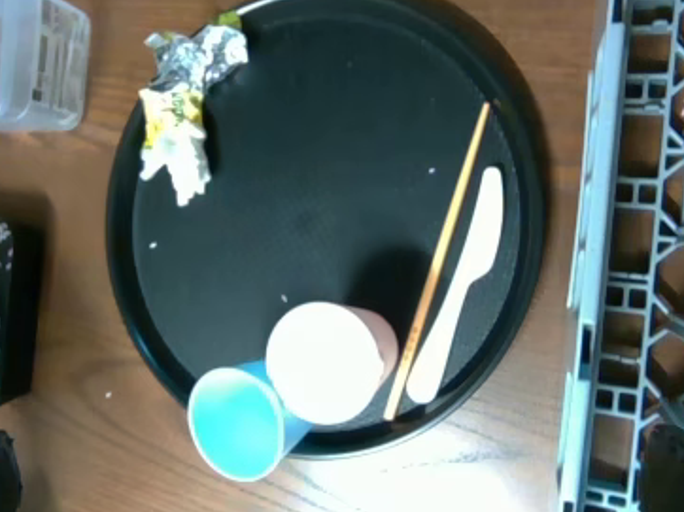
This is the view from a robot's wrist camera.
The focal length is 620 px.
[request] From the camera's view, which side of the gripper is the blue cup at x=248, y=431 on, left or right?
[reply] left
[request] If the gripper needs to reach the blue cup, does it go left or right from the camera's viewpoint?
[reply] left
